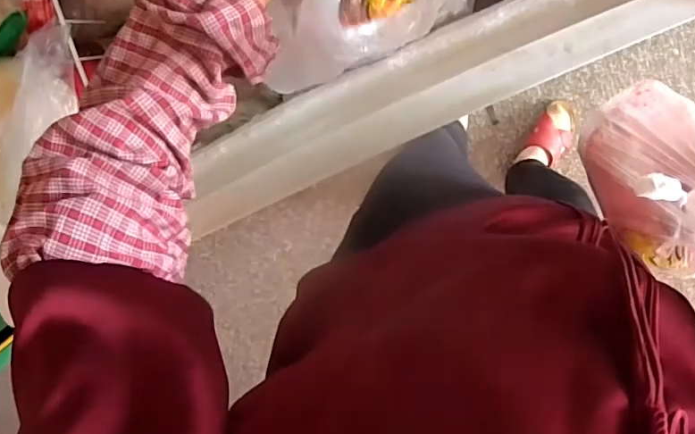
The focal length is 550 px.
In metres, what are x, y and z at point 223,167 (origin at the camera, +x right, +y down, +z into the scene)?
(-0.118, -0.046, 0.517)

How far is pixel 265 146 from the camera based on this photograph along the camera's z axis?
0.499 metres

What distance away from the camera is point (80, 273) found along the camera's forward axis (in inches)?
10.39

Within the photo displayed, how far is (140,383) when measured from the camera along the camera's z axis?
0.227 meters

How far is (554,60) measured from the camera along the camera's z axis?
418 millimetres

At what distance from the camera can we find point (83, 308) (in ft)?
0.816

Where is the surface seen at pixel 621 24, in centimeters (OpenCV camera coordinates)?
(22.2, -15.9, 39.3)

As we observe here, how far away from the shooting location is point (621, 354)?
24.3cm

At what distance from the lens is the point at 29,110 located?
54.1 centimetres

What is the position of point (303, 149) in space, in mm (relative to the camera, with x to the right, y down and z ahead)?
(-39, -59, 485)

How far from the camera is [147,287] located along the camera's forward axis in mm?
285

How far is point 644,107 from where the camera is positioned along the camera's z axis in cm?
39.6
